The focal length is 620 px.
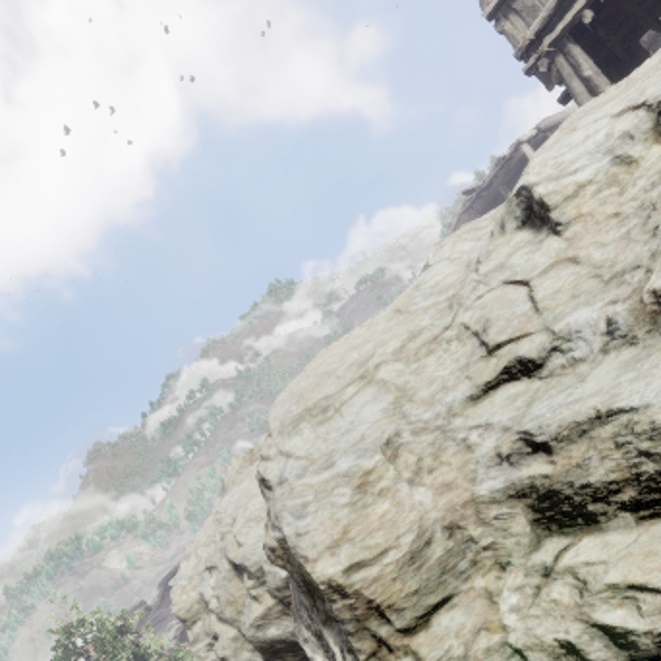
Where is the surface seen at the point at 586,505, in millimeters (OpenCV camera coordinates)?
(1549, 1072, 3587)

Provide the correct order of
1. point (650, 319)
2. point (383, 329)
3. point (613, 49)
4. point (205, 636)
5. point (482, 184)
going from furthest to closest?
point (482, 184)
point (613, 49)
point (205, 636)
point (383, 329)
point (650, 319)

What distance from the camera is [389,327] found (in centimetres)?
595

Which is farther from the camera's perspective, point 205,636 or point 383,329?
point 205,636

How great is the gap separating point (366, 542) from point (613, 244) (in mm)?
2596

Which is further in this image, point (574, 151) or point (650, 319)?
point (574, 151)

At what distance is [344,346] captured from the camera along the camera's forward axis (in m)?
6.21

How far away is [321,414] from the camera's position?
5285mm

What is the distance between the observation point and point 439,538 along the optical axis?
3998 mm

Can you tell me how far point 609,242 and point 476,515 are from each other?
205 centimetres

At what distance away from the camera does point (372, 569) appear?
12.7 ft

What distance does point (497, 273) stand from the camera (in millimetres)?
5086

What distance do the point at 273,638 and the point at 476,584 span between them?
17.8ft

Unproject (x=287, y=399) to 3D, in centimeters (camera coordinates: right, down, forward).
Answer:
(-42, 71, 598)

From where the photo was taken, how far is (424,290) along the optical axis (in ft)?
19.9

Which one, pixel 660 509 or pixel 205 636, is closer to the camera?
pixel 660 509

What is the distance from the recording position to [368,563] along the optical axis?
387 cm

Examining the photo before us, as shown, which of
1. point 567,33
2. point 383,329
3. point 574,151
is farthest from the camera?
point 567,33

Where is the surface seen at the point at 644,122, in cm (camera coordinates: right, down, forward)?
(222, -141, 463)

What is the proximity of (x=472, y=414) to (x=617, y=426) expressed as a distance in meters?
1.21

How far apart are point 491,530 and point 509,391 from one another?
3.27ft

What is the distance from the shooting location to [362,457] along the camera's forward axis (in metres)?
4.45

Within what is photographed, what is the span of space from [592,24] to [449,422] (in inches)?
385
